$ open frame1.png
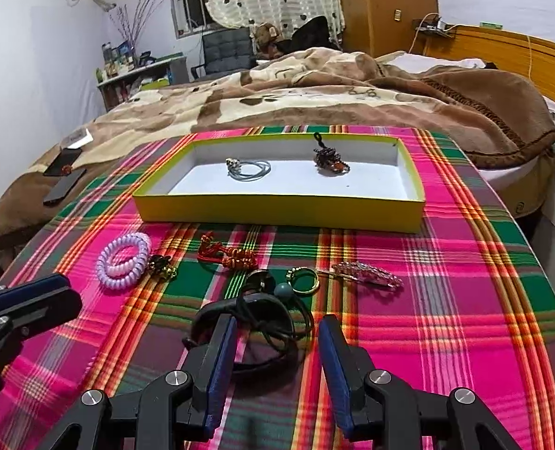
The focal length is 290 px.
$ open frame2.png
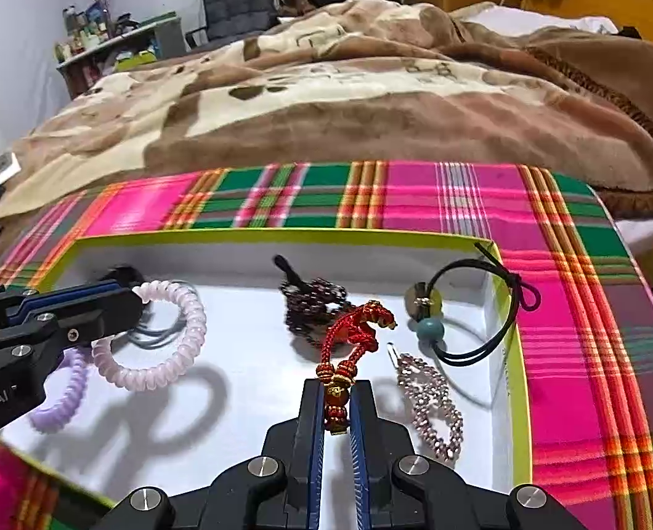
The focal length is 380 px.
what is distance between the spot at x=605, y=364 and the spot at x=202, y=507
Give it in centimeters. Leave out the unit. 18.9
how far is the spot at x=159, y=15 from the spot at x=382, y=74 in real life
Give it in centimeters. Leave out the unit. 219.1
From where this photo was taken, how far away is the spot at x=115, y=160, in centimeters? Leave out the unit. 57.6
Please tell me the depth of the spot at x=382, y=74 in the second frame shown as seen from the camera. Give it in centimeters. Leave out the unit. 71.0
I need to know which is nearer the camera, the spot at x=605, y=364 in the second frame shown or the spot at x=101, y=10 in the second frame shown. spot at x=605, y=364 in the second frame shown
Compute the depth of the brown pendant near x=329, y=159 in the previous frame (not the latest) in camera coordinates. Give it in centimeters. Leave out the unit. 31.6
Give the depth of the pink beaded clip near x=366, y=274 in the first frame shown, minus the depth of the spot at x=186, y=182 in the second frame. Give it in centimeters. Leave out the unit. -14.5
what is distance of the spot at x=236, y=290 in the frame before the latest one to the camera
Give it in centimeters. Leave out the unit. 20.2
